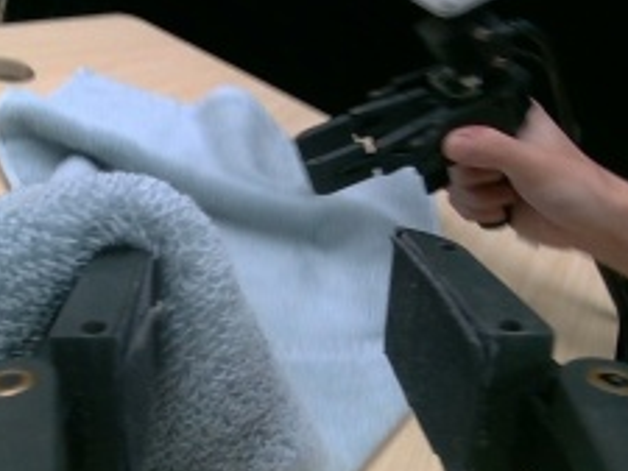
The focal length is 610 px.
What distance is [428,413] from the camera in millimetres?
90

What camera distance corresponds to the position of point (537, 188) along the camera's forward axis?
38.0cm

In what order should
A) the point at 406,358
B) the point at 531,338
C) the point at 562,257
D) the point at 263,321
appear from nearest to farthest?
1. the point at 531,338
2. the point at 406,358
3. the point at 263,321
4. the point at 562,257

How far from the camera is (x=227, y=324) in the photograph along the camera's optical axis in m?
0.108

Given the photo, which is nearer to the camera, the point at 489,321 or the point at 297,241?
the point at 489,321

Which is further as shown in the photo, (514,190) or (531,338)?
(514,190)

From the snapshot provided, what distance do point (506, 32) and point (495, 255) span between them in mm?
229

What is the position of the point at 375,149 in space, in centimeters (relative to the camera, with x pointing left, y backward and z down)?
(-3.5, -37.4, -5.2)

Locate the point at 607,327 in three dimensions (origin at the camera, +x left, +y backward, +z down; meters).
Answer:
(-0.220, -0.502, 0.071)

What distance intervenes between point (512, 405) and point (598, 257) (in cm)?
37.3

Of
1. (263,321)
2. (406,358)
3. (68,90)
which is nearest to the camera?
(406,358)

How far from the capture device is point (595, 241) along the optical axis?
1.314 feet

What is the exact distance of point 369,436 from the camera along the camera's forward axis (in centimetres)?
31.5

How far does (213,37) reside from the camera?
1.316m

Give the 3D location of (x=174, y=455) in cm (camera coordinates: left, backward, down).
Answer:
(2.6, -11.1, 4.1)

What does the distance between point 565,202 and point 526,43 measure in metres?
0.095

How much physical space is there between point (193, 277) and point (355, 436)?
0.234 m

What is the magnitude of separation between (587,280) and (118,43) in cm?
50.9

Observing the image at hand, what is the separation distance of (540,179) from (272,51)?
38.06 inches

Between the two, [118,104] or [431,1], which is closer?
[431,1]

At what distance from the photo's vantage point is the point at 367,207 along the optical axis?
44.8cm

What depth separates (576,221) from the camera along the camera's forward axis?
1.282 ft

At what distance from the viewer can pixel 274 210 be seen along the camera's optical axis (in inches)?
16.20
